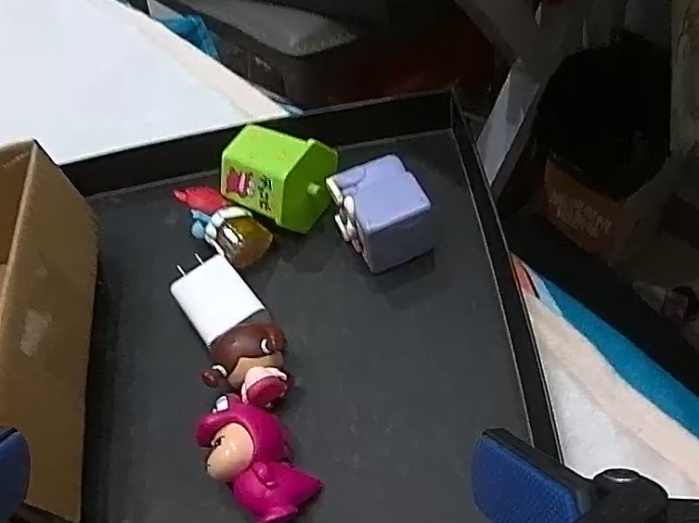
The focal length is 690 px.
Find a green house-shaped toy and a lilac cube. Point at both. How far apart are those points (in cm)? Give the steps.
Green house-shaped toy: at (276, 179), depth ≈ 36.2 cm
Lilac cube: at (382, 211), depth ≈ 33.9 cm
Gap across the image ≈ 5.6 cm
Depth gap = 36.2 − 33.9 = 2.3 cm
Straight-line distance = √(gap across the image² + depth gap²) = √(5.6² + 2.3²) = 6.1 cm
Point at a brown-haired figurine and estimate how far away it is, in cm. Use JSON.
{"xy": [248, 364], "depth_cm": 33.0}
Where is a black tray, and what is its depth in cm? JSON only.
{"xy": [396, 378], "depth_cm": 33.3}
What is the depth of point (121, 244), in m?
0.423
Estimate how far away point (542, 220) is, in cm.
74.1
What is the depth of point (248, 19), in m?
0.580
